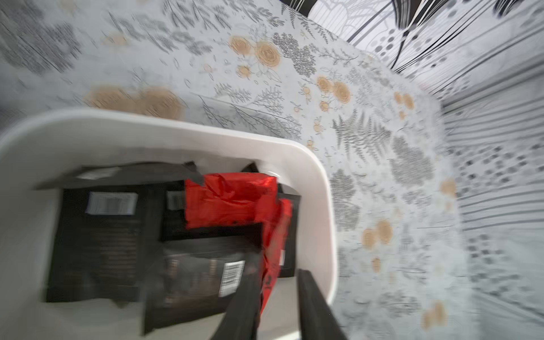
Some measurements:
The z-distance from the camera to the dark tea bag at column 108, row 228 is 14.6 centimetres.
From the hand's current position, the dark tea bag at column 108, row 228 is to the left.
